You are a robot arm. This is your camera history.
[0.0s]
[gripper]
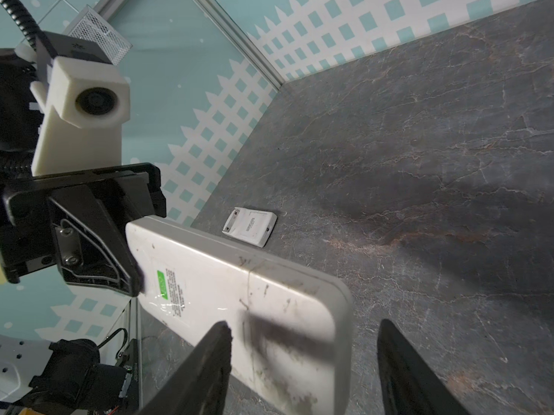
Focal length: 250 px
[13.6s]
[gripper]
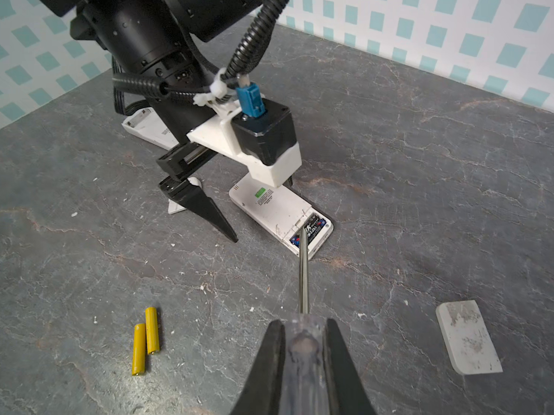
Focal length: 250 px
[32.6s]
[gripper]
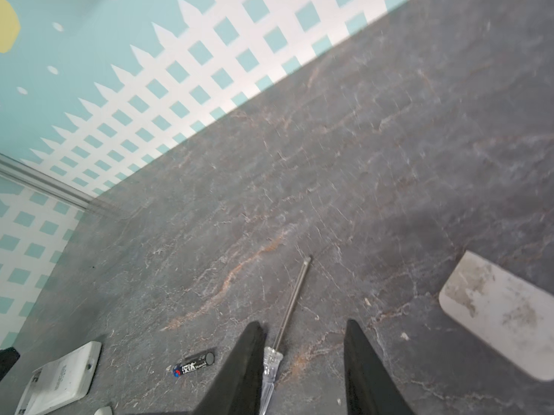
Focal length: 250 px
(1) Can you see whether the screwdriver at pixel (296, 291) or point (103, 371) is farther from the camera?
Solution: point (103, 371)
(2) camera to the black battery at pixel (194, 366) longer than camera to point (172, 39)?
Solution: no
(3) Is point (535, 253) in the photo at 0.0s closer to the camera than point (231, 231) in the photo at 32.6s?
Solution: yes
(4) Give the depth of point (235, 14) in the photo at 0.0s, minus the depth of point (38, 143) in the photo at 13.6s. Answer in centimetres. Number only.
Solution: 18.3
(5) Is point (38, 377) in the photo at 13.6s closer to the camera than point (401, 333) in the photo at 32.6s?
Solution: no
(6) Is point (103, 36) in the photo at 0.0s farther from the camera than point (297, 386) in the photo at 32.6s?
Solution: yes
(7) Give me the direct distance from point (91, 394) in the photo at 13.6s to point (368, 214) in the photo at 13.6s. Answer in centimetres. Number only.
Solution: 33.1
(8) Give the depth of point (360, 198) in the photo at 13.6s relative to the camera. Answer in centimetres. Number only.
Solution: 31.9
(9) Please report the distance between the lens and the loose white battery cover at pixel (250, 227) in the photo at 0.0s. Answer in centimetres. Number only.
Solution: 44.5
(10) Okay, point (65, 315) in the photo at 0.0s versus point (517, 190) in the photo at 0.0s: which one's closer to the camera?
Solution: point (517, 190) in the photo at 0.0s
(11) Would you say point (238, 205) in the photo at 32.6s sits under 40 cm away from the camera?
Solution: yes
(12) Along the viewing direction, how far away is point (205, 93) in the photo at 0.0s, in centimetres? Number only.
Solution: 75.9
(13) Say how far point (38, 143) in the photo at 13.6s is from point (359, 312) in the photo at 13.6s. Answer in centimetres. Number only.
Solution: 61.7
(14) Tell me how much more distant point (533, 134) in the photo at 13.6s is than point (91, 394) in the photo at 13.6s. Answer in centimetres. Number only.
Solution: 4.3
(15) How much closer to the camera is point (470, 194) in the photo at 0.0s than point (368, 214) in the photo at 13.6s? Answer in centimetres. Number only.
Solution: 9.6
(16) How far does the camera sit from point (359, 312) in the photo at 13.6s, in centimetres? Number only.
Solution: 25.3
